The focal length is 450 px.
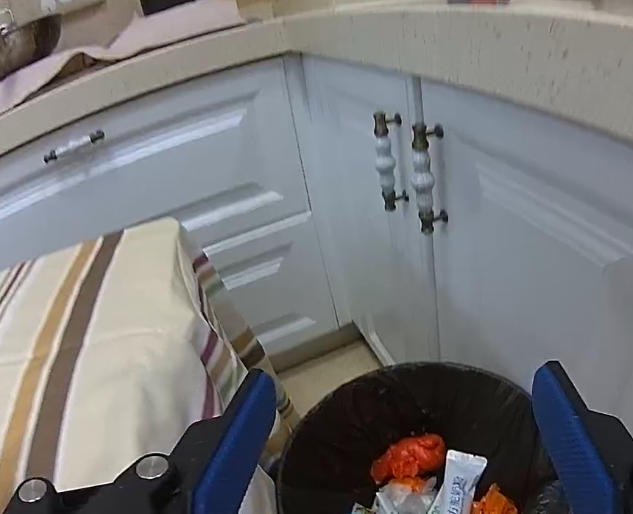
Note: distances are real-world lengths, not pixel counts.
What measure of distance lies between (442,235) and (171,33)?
2.034 ft

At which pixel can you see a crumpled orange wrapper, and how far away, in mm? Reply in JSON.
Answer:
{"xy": [408, 454], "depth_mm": 466}

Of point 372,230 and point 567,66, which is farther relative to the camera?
point 372,230

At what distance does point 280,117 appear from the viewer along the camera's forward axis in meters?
0.79

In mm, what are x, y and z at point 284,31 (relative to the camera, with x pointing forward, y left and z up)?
(700, 68, 380)

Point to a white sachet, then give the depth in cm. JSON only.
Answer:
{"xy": [456, 490], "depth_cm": 39.6}

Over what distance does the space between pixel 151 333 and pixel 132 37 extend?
68.3 cm

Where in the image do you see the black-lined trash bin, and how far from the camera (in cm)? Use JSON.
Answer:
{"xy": [322, 443], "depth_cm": 45.7}

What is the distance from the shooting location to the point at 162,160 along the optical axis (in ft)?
2.48

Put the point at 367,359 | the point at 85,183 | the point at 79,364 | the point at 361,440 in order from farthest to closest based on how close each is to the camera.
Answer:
the point at 367,359 > the point at 85,183 > the point at 361,440 > the point at 79,364

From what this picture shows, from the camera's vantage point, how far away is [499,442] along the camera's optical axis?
0.41 m

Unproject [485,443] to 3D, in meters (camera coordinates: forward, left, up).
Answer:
(0.423, -0.171, -0.198)

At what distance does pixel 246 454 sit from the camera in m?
0.10

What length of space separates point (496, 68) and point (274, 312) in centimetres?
80.1

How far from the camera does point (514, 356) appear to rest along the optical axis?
413 millimetres

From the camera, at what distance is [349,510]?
0.43 metres

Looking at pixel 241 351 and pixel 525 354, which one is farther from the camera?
pixel 241 351

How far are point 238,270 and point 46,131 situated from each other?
470 millimetres

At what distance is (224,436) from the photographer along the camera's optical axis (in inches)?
3.63

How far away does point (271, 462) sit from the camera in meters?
0.41
